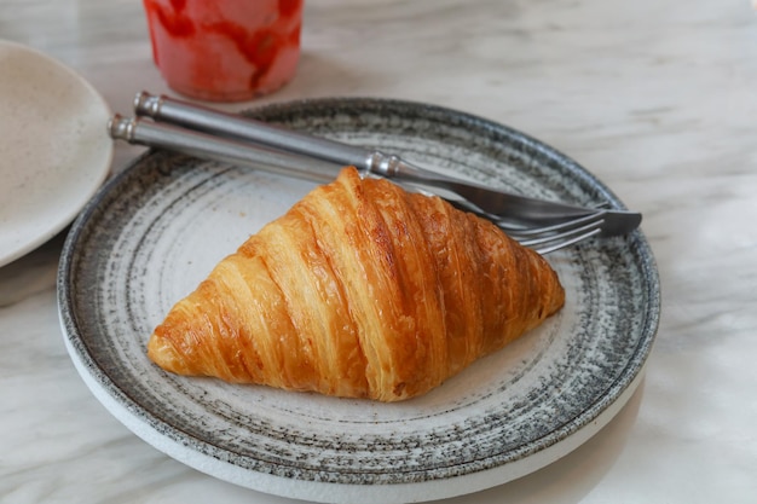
the golden brown croissant at <358, 295> camera range - 0.499 metres.
greater camera distance (point <364, 24>, point <672, 405>) - Point <364, 24>.
camera depth of the fork tine at <559, 233> - 0.572 metres.
the silver cutlery at <370, 161> distance to camera - 0.583 metres.
point <59, 208> z-depth - 0.570 metres.
real distance the silver cutlery at <370, 161> to the golden brown croissant at <358, 295> - 0.100 metres.
point <432, 23> camera range - 0.762 metres.
